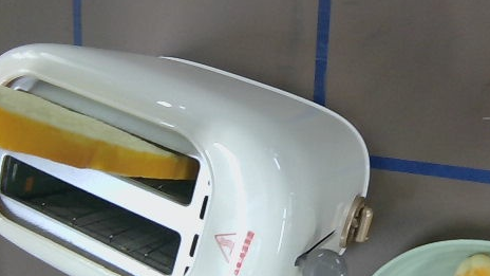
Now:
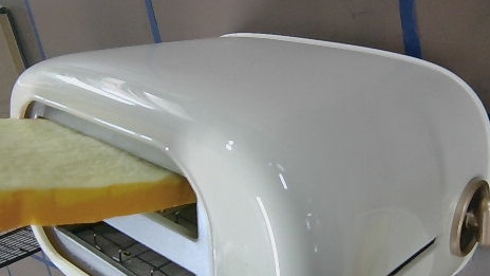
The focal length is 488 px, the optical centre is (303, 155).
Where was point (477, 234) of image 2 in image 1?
[356, 233]
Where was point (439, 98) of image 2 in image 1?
[344, 137]
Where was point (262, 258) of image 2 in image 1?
[257, 215]
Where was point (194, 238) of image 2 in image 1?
[185, 203]
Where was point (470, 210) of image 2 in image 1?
[355, 216]
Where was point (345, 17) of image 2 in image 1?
[271, 67]
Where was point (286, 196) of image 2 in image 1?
[279, 175]
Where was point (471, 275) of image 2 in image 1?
hidden
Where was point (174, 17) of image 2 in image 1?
[103, 29]
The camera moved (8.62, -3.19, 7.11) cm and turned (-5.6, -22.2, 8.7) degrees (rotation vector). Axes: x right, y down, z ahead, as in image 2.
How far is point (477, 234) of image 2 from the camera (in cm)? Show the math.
Same point in image 1: (356, 233)
Lens distortion: small
With the camera's turn undone = (356, 233) rotated by (5.6, 22.2, -8.7) degrees = (574, 166)
Parallax in x = 574 − 477 = 97 px
Pixels from centre = 574 − 303 = 271 px
Depth = (focal length × move right − pixels from centre × move ahead) / parallax = (488 × 8.62 − 271 × 7.11) / 97 = (4206.56 − 1926.81) / 97 = 2279.75 / 97 = 23.5 cm
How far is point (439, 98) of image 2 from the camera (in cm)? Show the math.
Same point in image 1: (344, 137)
Lens distortion: small
With the camera's turn undone = (344, 137) rotated by (5.6, 22.2, -8.7) degrees = (545, 61)
Parallax in x = 545 − 439 = 106 px
Pixels from centre = 545 − 303 = 242 px
Depth = (focal length × move right − pixels from centre × move ahead) / parallax = (488 × 8.62 − 242 × 7.11) / 106 = (4206.56 − 1720.62) / 106 = 2485.94 / 106 = 23.5 cm
